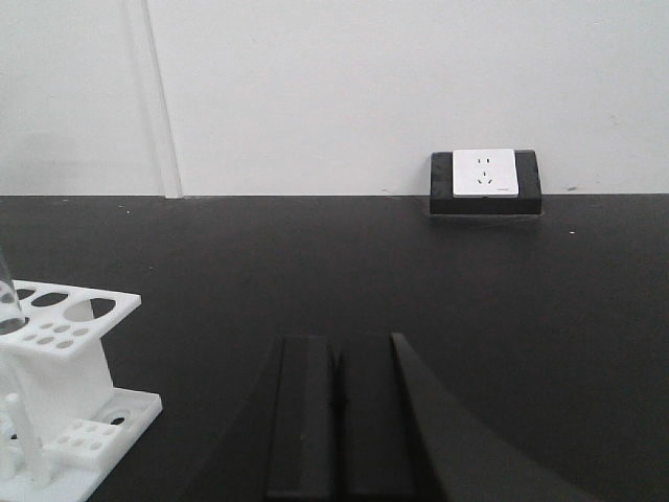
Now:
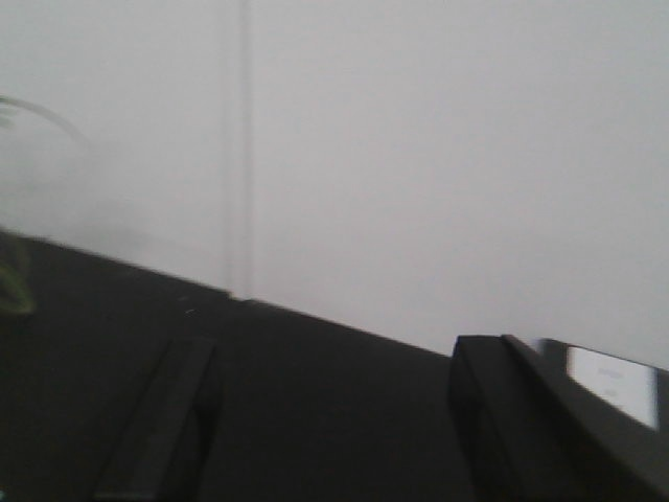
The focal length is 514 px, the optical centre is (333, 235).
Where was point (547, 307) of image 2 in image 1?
[432, 130]
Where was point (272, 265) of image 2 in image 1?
[196, 158]
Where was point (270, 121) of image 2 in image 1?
[162, 19]
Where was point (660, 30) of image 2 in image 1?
out of view
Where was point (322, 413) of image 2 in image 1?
[261, 242]
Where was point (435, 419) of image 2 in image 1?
[356, 228]
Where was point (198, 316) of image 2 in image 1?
[138, 212]
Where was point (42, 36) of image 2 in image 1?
out of view
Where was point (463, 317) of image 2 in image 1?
[369, 159]
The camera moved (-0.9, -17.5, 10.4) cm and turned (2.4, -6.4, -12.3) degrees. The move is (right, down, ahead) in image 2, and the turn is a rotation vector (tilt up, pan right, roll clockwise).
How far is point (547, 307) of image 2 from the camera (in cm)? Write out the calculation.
In image 1: (432, 130)
Lens distortion: small
Without the rotation = (432, 130) rotated by (-2.4, 6.4, 12.3) degrees = (510, 179)
Shift in y = 179 − 307 = -128 px
Pixels from centre = 179 − 235 = -56 px
Depth = (focal length × move down − pixels from centre × move ahead) / shift = (514 × (-17.5) − (-56) × 10.4) / (-128) = (-8995 − (-582.4)) / (-128) = -8412.6 / (-128) = 65.7 cm
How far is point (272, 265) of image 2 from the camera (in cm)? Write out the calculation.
In image 1: (196, 158)
Lens distortion: small
Without the rotation = (196, 158) rotated by (-2.4, 6.4, 12.3) degrees = (273, 161)
Shift in y = 161 − 265 = -104 px
Pixels from centre = 161 − 235 = -74 px
Depth = (focal length × move down − pixels from centre × move ahead) / shift = (514 × (-17.5) − (-74) × 10.4) / (-104) = (-8995 − (-769.6)) / (-104) = -8225.4 / (-104) = 79.1 cm
